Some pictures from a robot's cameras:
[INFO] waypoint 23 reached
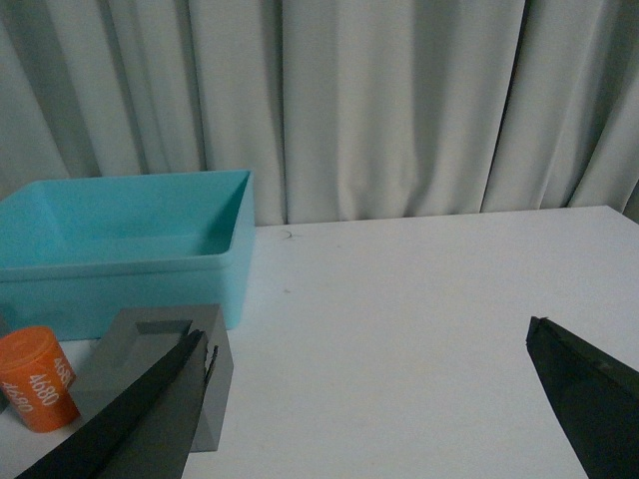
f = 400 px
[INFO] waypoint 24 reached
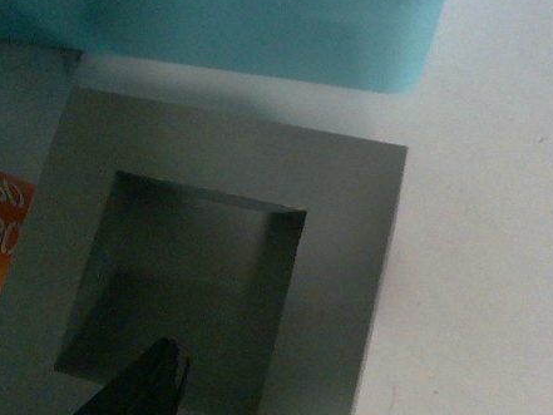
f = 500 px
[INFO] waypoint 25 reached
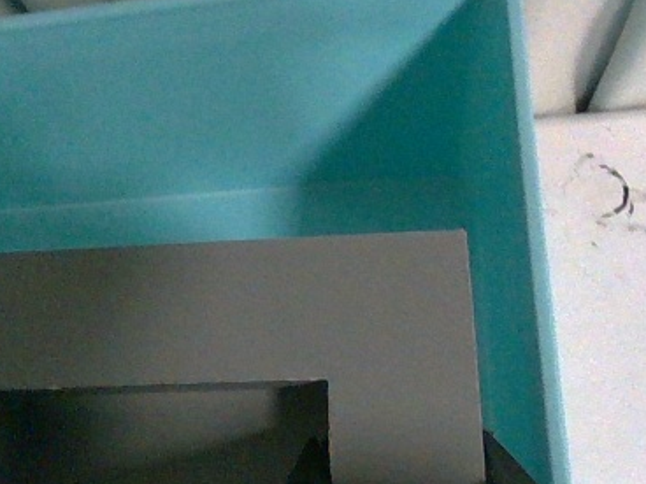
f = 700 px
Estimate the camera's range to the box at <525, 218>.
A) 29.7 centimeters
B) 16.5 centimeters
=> B
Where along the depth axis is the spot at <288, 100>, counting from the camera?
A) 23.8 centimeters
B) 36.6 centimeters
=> A
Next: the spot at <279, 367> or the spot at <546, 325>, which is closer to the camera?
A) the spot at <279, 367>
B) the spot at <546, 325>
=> A
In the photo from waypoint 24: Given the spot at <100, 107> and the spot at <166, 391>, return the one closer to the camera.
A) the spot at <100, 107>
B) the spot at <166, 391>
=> B
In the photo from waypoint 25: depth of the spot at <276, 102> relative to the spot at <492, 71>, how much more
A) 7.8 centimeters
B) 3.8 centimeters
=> B
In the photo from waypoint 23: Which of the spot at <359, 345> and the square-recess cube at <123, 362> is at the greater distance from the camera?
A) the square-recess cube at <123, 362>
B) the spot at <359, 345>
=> B
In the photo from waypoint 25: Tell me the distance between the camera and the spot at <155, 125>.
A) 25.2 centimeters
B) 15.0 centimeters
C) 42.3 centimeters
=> A
